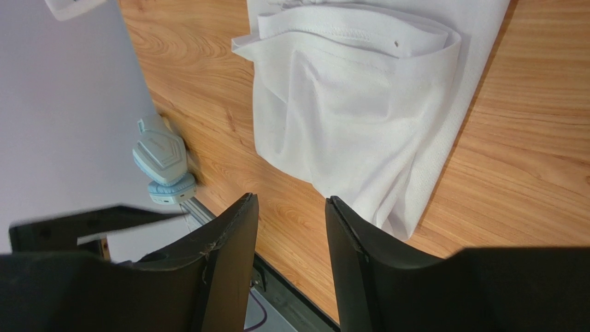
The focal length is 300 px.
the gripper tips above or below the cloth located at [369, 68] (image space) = below
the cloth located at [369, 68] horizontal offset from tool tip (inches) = 2.3 right
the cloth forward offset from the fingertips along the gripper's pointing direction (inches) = 4.3
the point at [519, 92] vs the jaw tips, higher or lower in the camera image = higher
